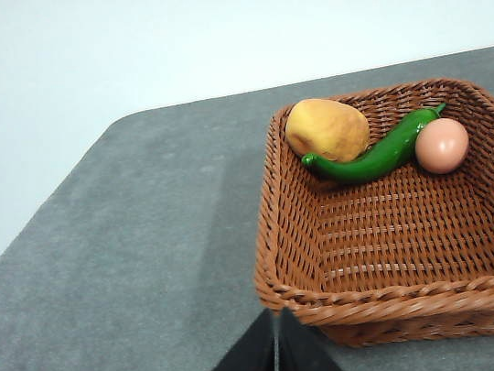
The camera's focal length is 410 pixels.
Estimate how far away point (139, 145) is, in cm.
59.5
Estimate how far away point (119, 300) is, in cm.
31.9
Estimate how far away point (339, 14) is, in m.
0.656
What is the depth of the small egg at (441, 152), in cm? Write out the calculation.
Actual size ≈ 4.9 cm
Edges: (441, 118), (441, 173)
Apparent size = 173 − 118 = 55 px
Depth = focal length × actual size / apparent size = 410 × 4.9 / 55 = 36.5 cm
